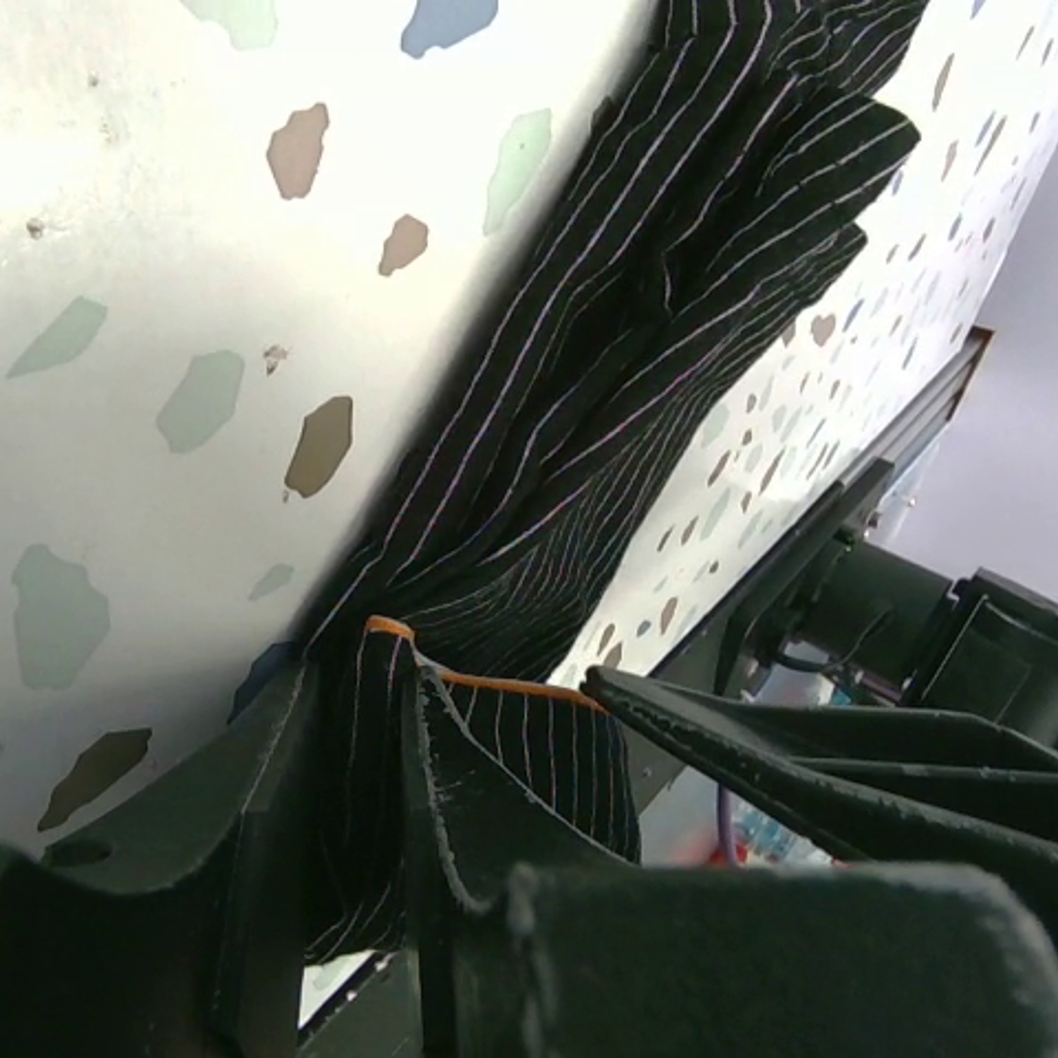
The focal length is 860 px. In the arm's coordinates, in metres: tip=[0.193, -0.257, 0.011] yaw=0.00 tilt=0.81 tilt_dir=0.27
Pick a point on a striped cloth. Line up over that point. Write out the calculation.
Striped cloth: pixel (697, 230)
Spot straight below the gripper: (324, 651)
Offset right in the image: about 0.079 m
Offset up in the image: about 0.061 m
Image right, in the arm's axes = (cos(yaw), sin(yaw)) = (cos(0.00), sin(0.00)) = (1.000, 0.000)
Image up, in the arm's axes = (-sin(yaw), cos(yaw)) = (0.000, 1.000)
Move = offset right * image right + offset up * image up = 0.079 * (1.000, 0.000) + 0.061 * (0.000, 1.000) = (0.079, 0.061) m
New position = tip + move = (0.193, -0.257) + (0.079, 0.061) = (0.272, -0.196) m
Distance to move = sqrt(0.079^2 + 0.061^2) = 0.100 m
Lined up to begin with (within 0.02 m)? 0.100 >= 0.02, so no
